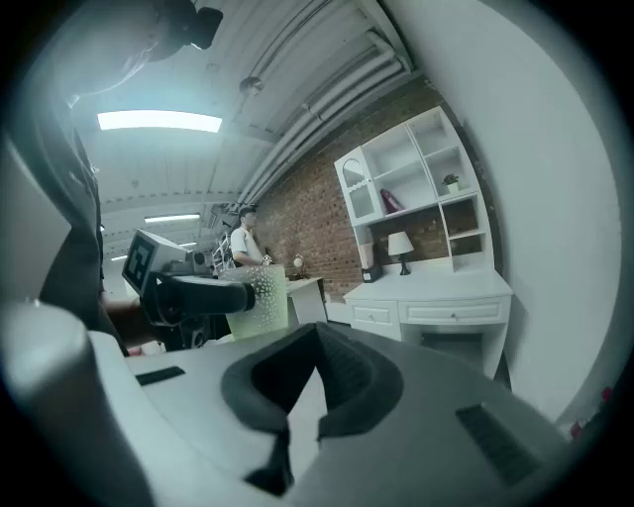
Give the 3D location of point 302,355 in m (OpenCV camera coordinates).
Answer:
(-0.010, 0.071, 0.088)

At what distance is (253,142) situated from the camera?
1627 mm

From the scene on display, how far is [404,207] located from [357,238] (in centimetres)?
49.9

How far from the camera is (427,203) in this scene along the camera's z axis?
853mm

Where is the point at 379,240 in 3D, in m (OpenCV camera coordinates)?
(0.627, -0.106, 1.434)

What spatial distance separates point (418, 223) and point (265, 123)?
2.150 meters

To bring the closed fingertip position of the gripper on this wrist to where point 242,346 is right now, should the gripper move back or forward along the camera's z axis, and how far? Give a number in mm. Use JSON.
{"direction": "back", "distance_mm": 36}

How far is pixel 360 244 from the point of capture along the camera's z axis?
129.0cm

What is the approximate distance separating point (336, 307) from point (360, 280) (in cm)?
58.3

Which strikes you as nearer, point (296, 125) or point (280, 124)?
point (296, 125)

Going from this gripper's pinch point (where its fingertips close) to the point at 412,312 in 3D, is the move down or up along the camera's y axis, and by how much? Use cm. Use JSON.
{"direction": "down", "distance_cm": 29.2}

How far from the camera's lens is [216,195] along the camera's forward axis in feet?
9.304

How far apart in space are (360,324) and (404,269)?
1.932 feet

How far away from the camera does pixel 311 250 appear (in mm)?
2141

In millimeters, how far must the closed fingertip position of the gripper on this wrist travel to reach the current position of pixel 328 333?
21

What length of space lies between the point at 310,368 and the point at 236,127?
2.291 m

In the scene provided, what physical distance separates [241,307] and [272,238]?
111.00 inches

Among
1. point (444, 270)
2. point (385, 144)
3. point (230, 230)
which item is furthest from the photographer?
point (230, 230)

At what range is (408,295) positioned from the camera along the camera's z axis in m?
0.764

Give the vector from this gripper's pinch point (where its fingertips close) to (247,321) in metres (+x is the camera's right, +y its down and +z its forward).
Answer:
(-0.057, 0.012, 0.016)

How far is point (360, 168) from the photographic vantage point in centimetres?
113.9

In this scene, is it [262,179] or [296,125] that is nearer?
[296,125]

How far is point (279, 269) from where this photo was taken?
0.155 meters

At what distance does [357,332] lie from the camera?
0.091 m

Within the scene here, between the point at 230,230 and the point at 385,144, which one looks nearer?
the point at 385,144

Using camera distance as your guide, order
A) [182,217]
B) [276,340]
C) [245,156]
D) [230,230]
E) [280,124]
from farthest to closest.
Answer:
[230,230], [182,217], [245,156], [280,124], [276,340]

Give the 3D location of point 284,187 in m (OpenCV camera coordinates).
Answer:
(-0.535, -1.039, 2.330)
